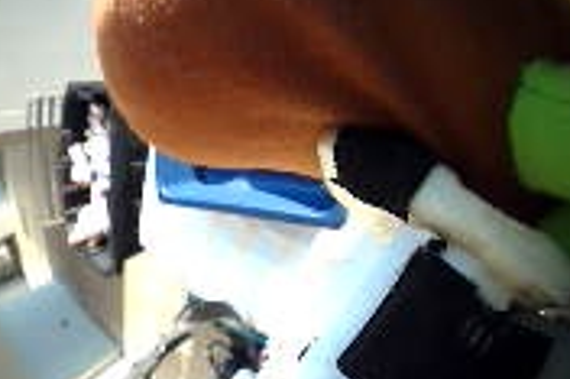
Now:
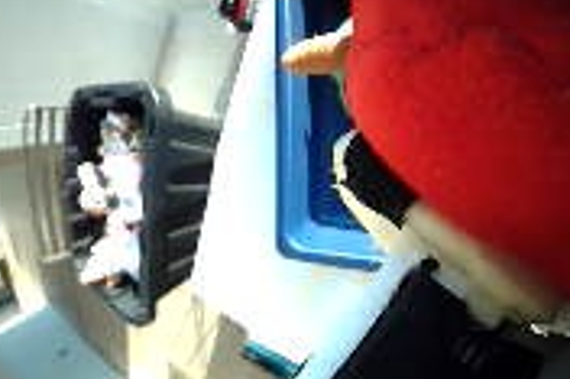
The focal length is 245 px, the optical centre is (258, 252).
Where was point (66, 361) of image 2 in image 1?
[66, 332]
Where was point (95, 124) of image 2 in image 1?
[83, 111]
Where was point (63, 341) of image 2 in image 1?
[64, 313]
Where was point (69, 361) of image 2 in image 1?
[70, 332]
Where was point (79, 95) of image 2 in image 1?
[70, 88]
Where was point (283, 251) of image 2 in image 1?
[160, 197]
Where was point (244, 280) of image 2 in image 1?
[171, 232]
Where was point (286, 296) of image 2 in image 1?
[198, 244]
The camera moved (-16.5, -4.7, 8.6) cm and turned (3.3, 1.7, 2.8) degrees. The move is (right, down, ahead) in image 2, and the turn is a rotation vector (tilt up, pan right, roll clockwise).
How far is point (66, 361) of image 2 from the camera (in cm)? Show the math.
Same point in image 1: (66, 332)
Lens distortion: too large to triangulate
Depth by eye ≈ 267.1 cm
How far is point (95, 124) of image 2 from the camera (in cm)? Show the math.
Same point in image 1: (83, 111)
Lens distortion: too large to triangulate
Depth by eye ≈ 53.8 cm
